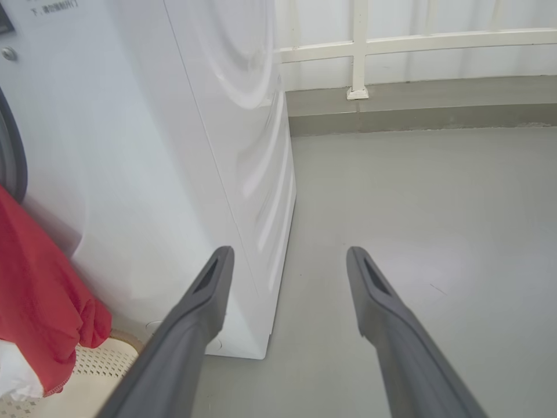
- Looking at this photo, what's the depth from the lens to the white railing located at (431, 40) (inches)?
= 34.5
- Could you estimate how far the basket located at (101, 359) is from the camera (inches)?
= 15.6
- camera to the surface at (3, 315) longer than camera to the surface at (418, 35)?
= no
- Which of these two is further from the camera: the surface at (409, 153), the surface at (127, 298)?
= surface at (409, 153)
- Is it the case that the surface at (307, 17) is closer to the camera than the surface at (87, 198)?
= no
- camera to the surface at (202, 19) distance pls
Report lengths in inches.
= 9.3
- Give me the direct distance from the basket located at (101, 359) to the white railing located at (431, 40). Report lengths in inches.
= 44.5
